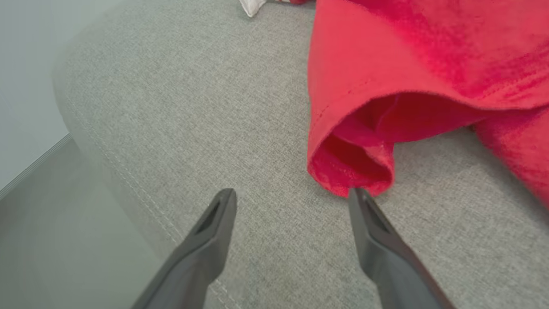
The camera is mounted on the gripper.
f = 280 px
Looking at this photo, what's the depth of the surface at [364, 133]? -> 135 mm.
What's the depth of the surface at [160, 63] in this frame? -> 258 mm.
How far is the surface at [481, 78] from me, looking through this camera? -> 128 mm.
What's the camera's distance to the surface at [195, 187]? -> 184 mm.
